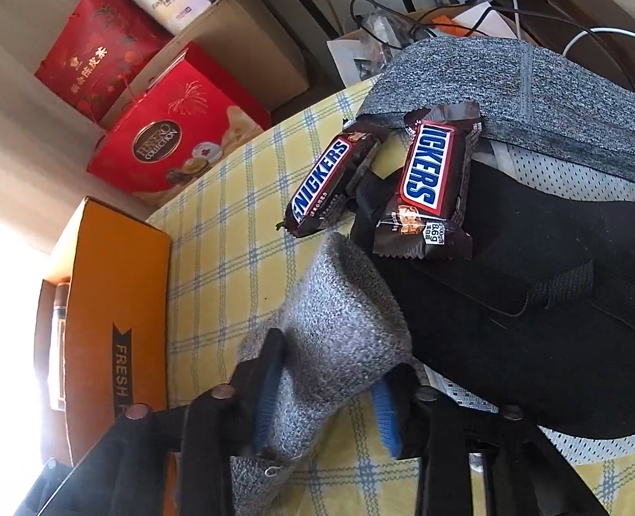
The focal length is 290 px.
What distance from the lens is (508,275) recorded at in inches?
3.38

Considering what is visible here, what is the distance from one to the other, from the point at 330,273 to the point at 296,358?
0.111 ft

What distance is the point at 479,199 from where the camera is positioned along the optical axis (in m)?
0.108

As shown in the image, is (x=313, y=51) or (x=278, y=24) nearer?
(x=278, y=24)

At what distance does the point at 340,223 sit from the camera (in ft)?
0.539

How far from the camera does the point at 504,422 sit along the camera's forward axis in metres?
0.060

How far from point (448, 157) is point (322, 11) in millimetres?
695

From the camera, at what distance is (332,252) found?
10.5cm

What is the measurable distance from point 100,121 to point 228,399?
642 mm

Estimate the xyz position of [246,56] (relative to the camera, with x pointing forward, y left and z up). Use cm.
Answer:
(42.7, 13.0, 36.1)

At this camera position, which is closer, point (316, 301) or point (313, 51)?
point (316, 301)

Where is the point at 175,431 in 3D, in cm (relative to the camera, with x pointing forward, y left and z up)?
(6.1, 3.8, -4.6)

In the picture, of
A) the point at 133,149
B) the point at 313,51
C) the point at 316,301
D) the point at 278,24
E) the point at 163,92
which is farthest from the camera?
the point at 313,51

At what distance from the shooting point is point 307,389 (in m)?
0.095

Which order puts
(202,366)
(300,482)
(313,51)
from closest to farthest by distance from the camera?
(300,482), (202,366), (313,51)

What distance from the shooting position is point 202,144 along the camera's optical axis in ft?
1.576

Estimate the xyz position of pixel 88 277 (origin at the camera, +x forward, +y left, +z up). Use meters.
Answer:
(0.157, 0.158, -0.013)

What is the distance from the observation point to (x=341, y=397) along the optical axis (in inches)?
3.63

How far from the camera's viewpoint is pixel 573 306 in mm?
63

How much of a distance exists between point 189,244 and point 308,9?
24.08 inches

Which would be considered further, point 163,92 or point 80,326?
point 163,92

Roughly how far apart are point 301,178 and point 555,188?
154mm

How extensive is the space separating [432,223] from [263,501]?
0.152m
